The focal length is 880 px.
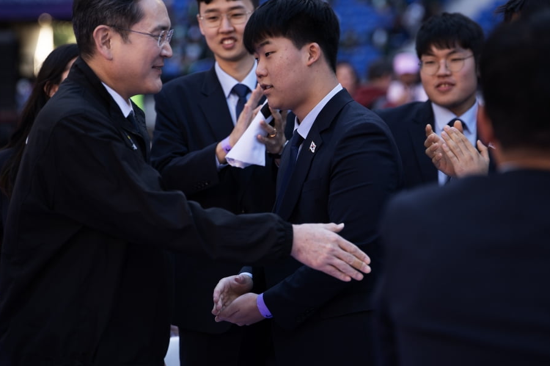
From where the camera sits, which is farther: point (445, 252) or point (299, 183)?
point (299, 183)

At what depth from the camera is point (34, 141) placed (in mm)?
2232

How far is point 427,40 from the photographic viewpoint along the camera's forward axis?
381 centimetres

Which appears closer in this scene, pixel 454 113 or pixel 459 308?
pixel 459 308

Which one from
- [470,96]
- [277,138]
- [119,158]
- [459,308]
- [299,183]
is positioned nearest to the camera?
[459,308]

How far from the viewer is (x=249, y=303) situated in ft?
8.41

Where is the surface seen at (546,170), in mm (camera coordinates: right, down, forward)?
(423, -20, 1384)

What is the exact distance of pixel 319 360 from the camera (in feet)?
7.96

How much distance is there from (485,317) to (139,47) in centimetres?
139

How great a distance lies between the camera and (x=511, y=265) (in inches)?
53.0

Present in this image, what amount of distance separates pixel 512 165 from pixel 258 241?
2.87ft

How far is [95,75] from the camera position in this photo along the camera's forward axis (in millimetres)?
2384

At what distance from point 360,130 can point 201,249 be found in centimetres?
59

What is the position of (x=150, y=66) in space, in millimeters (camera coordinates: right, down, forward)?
(-347, -323, 2443)

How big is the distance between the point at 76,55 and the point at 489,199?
244 centimetres

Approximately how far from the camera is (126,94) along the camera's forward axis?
2.46 m

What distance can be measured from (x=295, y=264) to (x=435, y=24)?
162 cm

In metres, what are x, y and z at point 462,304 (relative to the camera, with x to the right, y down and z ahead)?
(0.29, 0.19, 1.37)

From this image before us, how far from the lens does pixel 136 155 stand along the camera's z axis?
2.24 metres

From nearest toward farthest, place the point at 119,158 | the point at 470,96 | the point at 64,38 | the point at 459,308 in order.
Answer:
the point at 459,308 → the point at 119,158 → the point at 470,96 → the point at 64,38

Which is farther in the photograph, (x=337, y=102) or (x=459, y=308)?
(x=337, y=102)

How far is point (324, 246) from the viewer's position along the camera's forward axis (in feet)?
7.14

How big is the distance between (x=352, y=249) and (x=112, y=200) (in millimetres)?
602
